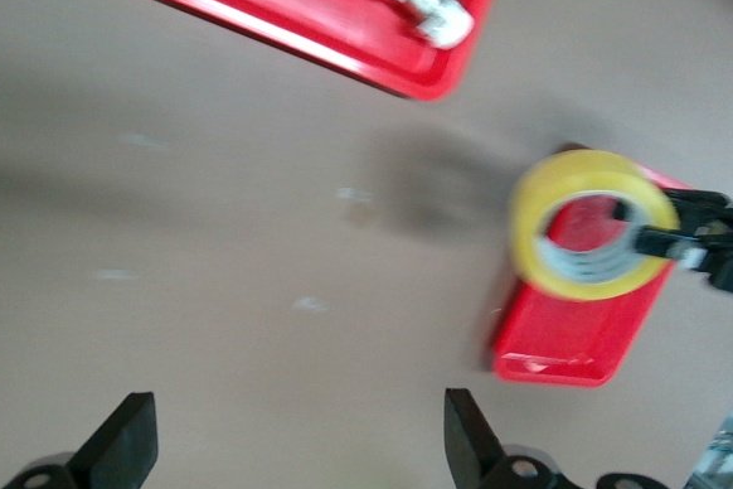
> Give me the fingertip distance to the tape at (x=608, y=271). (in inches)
14.9
